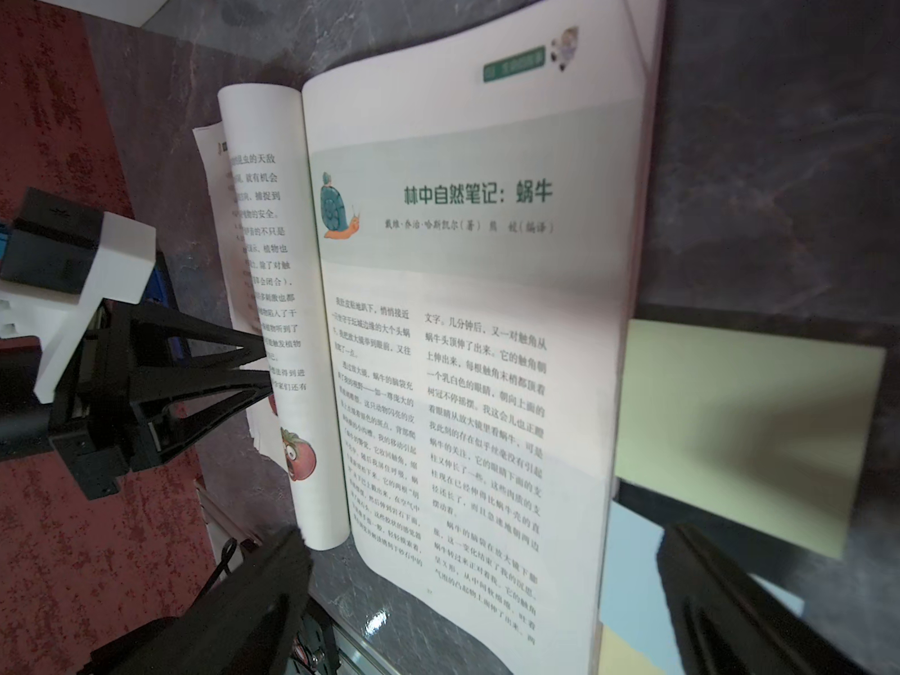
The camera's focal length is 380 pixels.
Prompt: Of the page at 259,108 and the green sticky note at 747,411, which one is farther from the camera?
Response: The page

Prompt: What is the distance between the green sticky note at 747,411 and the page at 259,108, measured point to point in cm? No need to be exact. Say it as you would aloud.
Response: Twenty-four centimetres

